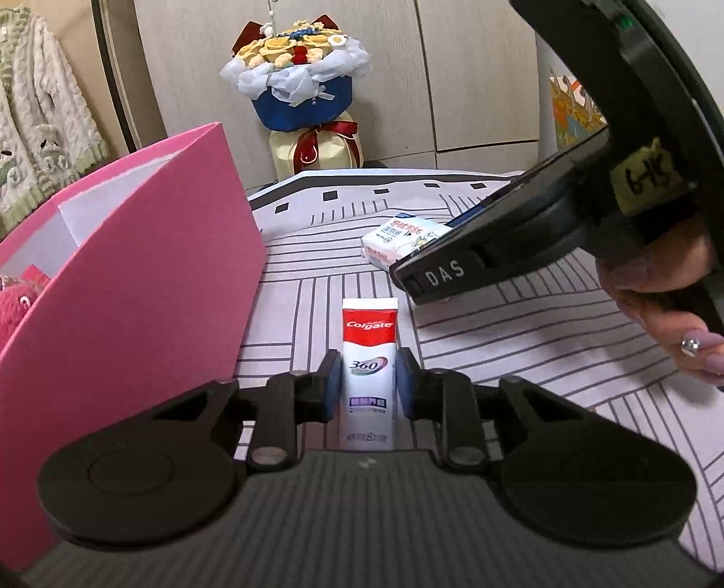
[INFO] depth of pixel column 532, row 144 (centimetres): 88.8
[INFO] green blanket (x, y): Not in the image.
[INFO] pink box (x, y): column 149, row 289
